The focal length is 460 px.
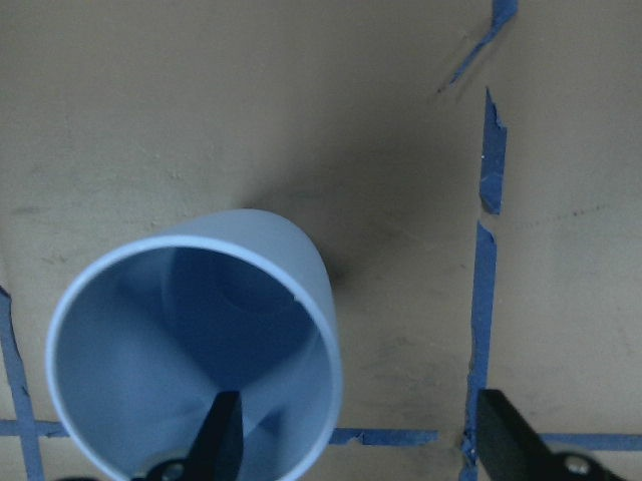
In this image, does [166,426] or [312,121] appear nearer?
[166,426]

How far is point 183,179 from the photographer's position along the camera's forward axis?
0.21 m

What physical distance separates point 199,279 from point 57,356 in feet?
0.30

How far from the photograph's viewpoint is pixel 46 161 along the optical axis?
212 mm

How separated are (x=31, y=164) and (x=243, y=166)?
9.8 cm

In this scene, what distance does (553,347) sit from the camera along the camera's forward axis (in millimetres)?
224

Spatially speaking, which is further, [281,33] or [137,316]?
[281,33]

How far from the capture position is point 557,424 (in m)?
0.23

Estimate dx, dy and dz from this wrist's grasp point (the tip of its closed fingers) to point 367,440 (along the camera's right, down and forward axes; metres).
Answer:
(0.010, 0.045, 0.080)

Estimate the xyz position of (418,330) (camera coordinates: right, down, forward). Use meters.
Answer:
(0.044, 0.045, 0.224)

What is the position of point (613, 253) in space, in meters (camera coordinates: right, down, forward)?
(0.131, 0.007, 0.212)

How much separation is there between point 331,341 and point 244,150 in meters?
0.12

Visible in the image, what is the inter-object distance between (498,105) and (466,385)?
0.13m

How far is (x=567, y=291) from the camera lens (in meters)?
0.22

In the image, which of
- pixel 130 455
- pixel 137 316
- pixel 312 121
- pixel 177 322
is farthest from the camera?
pixel 312 121

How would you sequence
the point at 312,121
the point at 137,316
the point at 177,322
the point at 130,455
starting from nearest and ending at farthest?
the point at 130,455 → the point at 137,316 → the point at 177,322 → the point at 312,121

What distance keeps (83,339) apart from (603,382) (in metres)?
0.23

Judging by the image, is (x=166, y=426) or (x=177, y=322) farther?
(x=177, y=322)

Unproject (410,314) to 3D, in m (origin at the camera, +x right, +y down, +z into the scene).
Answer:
(0.040, 0.037, 0.223)

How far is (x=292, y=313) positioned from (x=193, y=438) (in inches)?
3.27

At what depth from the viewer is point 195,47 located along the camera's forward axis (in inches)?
7.80

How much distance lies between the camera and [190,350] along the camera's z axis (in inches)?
7.12

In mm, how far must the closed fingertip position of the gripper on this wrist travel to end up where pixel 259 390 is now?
39

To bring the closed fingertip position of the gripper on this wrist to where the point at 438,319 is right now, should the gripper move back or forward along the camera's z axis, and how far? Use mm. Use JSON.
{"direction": "forward", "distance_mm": 63}

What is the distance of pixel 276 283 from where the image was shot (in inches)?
8.63

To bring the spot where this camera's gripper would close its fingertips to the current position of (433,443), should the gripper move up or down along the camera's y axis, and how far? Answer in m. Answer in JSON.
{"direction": "down", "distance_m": 0.046}

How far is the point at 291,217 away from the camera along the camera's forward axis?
0.703 feet
